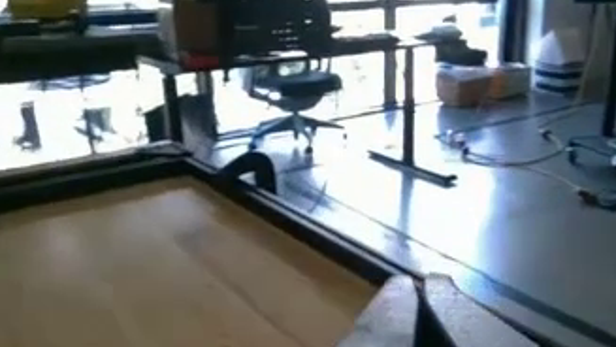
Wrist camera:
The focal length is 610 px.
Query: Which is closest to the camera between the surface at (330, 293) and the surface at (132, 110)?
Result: That's the surface at (330, 293).
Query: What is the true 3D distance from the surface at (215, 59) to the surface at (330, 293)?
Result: About 2.08 m, straight-line.
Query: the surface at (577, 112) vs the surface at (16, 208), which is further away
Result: It would be the surface at (577, 112).
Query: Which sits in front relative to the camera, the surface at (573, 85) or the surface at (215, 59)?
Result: The surface at (215, 59) is closest.
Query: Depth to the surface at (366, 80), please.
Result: 4.67 m, roughly.
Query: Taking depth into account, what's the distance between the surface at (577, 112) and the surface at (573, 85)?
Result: Around 0.42 m.
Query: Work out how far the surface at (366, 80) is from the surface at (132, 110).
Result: Estimated: 1.93 m.
